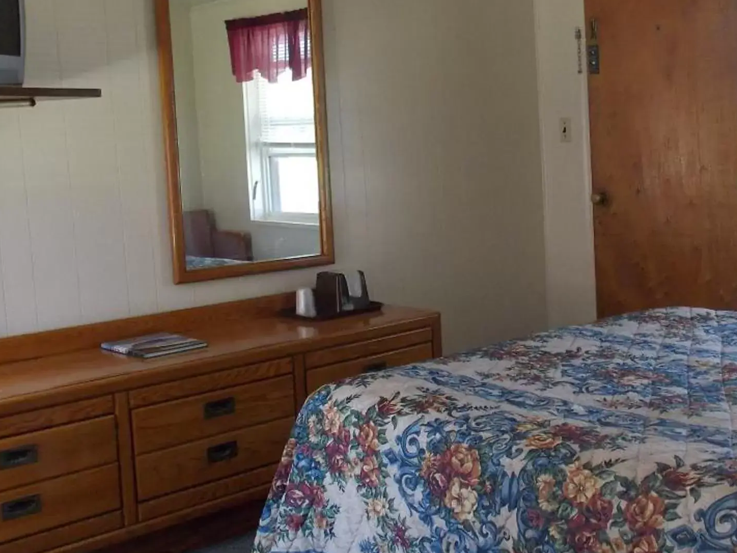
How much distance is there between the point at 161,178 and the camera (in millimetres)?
3651

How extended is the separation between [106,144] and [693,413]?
224cm

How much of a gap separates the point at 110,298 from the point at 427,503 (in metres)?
1.78

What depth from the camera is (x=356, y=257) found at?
13.8 feet

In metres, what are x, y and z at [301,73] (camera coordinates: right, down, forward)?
(-0.25, -0.79, 3.96)

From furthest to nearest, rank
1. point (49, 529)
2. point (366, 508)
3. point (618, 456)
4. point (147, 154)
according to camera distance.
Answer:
point (147, 154)
point (49, 529)
point (366, 508)
point (618, 456)

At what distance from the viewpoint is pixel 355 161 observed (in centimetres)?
417

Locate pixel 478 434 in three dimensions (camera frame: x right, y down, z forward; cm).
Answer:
(23, 33, 210)

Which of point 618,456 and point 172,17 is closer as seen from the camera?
point 618,456

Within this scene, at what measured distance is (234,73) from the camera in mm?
3785

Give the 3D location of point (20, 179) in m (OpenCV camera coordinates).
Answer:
(-1.10, -0.31, 3.36)

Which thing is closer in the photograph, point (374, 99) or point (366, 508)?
point (366, 508)

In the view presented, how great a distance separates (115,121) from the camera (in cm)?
354

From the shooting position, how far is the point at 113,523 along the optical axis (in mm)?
3043

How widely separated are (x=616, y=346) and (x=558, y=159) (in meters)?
2.12

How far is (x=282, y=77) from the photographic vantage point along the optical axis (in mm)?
3905

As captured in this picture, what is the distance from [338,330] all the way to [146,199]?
811 mm

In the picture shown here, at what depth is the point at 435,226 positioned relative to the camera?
446 cm

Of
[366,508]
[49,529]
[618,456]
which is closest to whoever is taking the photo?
[618,456]

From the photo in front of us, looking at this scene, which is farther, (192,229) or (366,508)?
(192,229)

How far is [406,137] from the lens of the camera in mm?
4335

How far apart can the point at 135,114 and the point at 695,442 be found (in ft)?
7.79

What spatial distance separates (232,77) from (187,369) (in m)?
1.20
